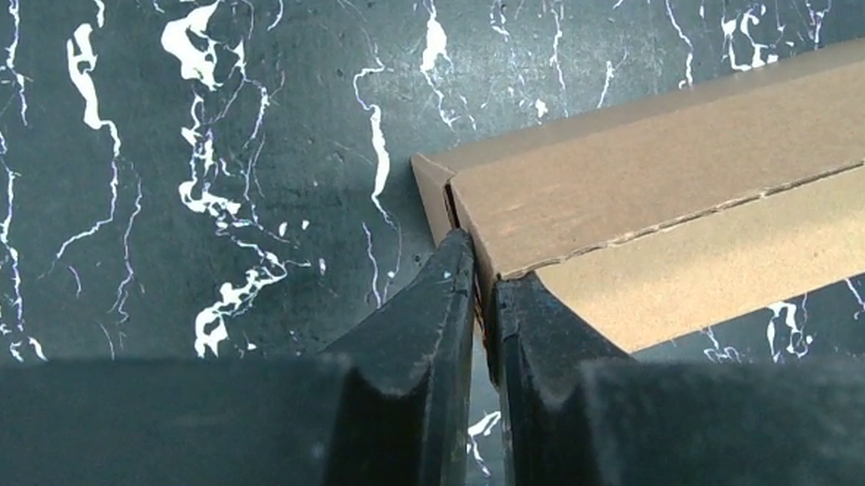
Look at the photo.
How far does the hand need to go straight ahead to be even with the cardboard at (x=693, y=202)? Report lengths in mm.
16 mm

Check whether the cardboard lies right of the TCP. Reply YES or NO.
YES

